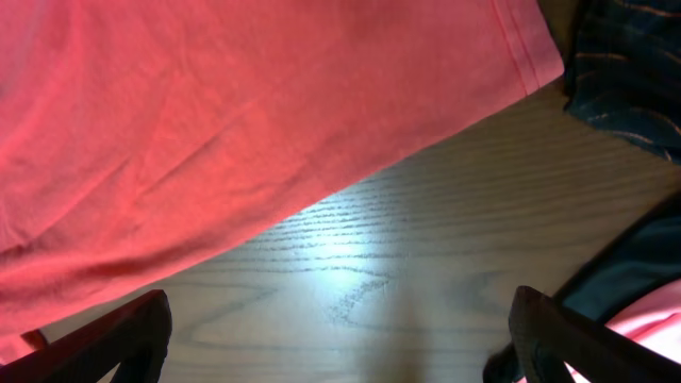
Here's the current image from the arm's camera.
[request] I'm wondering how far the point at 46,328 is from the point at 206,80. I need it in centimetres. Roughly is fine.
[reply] 28 centimeters or so.
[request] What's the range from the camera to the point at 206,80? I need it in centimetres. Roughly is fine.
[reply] The point at 206,80 sits about 20 centimeters away.
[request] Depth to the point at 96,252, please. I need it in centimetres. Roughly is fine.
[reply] Close to 27 centimeters.
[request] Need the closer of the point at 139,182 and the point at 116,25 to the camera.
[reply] That would be the point at 116,25.
